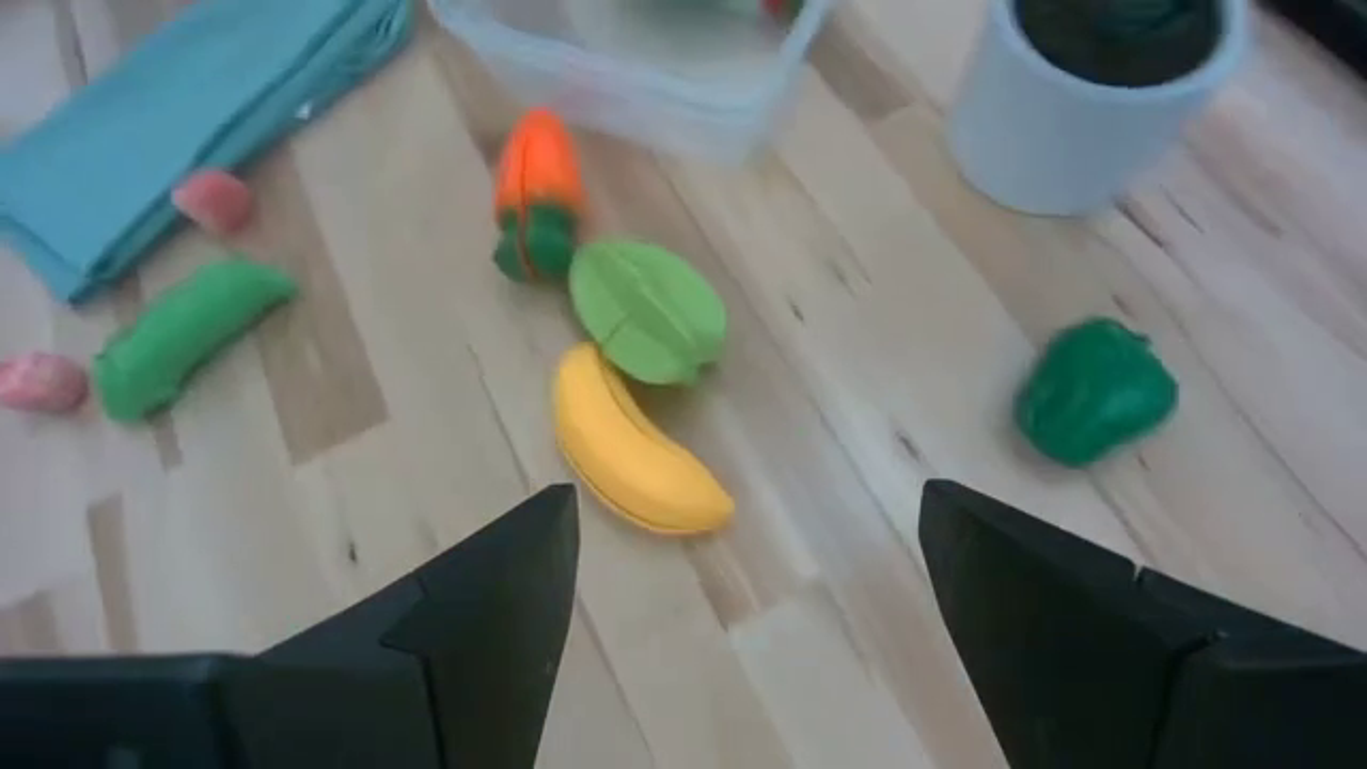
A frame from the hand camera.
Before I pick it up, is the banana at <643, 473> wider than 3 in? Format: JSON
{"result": false}
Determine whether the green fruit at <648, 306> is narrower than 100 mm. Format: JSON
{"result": true}
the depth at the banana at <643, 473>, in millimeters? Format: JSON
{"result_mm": 259}
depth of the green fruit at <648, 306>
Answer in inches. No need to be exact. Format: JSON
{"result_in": 11}
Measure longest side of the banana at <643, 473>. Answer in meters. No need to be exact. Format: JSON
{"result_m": 0.08}
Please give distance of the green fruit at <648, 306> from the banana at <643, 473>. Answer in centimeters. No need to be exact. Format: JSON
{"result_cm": 7}
